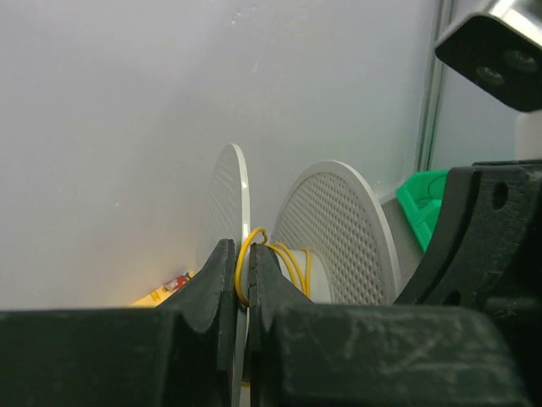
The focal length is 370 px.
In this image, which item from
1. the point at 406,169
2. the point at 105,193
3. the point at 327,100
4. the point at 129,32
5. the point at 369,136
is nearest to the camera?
the point at 129,32

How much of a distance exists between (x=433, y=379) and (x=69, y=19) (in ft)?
1.818

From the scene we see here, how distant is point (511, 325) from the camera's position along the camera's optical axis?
0.324 feet

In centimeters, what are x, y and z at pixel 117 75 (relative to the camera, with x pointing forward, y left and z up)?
(50.2, 21.8, 18.0)

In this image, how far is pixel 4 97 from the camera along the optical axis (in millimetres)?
442

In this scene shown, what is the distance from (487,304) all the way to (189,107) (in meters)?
0.544

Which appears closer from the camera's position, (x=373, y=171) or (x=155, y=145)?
(x=155, y=145)

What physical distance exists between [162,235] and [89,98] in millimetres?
262

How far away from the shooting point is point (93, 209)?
565 millimetres

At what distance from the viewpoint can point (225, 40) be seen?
0.562 metres

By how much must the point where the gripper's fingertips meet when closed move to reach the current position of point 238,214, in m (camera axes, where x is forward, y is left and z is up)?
(0.002, 0.001, 0.014)

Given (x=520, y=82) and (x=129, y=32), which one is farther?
(x=129, y=32)

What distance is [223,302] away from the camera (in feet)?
0.273

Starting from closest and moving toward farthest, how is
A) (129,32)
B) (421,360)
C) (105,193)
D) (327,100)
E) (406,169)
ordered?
(421,360) < (129,32) < (105,193) < (327,100) < (406,169)

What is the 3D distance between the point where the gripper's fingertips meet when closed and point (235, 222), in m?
0.012

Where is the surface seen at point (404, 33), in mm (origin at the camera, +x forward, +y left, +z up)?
(742, -263, 337)

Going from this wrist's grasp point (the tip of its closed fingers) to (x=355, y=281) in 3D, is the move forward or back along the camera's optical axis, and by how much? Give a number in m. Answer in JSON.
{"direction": "forward", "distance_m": 0.032}

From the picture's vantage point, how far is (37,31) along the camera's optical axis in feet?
1.423

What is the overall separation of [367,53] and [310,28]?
0.148 m

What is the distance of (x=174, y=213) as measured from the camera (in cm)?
64.5

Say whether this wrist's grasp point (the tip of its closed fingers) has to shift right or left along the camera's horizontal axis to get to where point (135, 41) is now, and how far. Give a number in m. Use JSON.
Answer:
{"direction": "left", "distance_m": 0.176}

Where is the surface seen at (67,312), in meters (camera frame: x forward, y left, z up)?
(0.032, 0.019, -0.010)

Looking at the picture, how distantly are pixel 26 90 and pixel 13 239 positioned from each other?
0.222 meters

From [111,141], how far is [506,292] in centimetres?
54.3

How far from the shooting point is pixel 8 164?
0.475 meters

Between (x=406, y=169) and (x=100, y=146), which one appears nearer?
(x=100, y=146)

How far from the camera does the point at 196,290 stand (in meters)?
0.090
